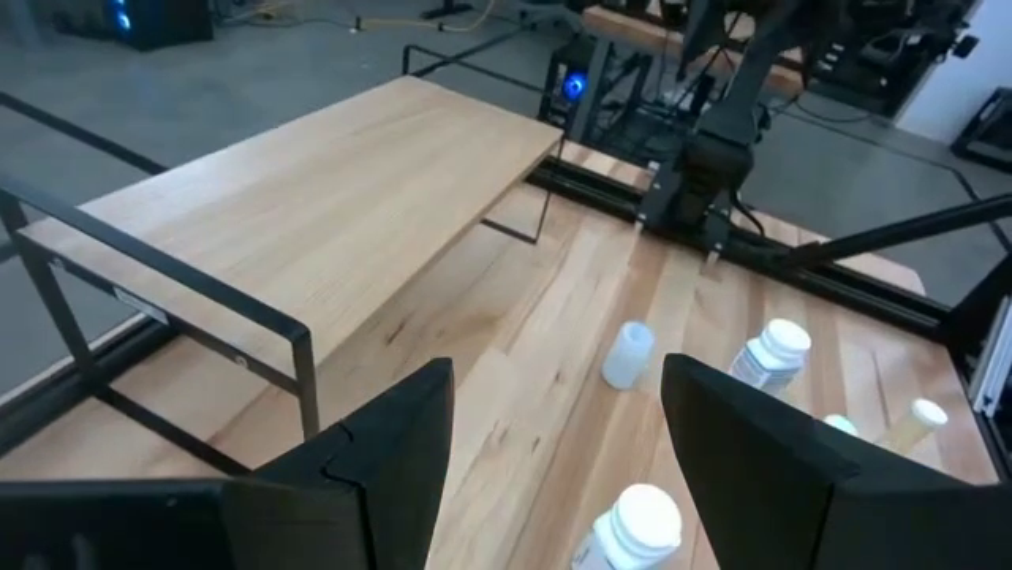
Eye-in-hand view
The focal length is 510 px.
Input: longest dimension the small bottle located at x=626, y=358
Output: Approx. 6.8 cm.
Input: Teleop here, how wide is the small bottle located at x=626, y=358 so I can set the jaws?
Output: Approx. 3.5 cm.
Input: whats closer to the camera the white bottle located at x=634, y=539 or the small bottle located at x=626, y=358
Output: The white bottle.
